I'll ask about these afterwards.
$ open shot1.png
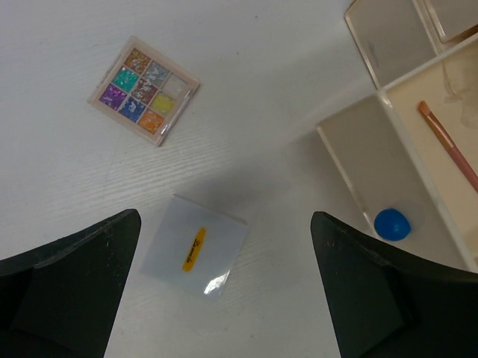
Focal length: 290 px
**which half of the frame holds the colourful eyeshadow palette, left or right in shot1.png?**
left

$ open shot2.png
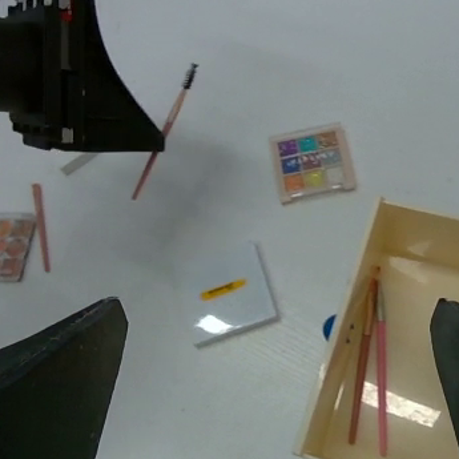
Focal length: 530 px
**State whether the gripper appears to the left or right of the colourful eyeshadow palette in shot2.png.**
left

